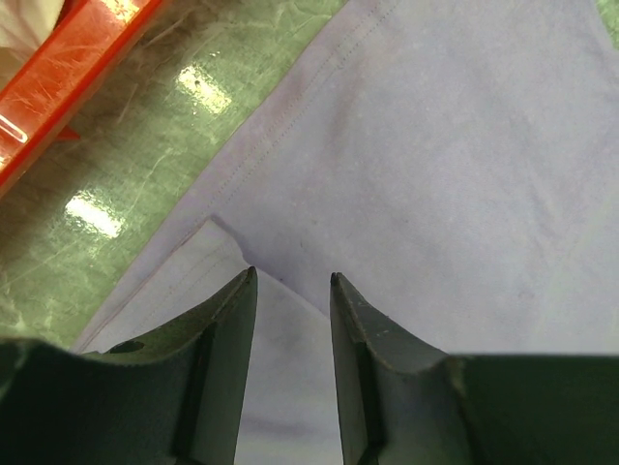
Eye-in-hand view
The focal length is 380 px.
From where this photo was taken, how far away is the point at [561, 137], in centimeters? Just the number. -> 25.6
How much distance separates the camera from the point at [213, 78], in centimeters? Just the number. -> 18.3
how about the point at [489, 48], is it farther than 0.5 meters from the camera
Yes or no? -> no
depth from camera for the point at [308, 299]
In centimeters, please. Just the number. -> 22.5
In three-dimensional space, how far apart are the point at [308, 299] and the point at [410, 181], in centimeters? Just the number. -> 9.4
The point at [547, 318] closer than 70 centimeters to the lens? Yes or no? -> yes
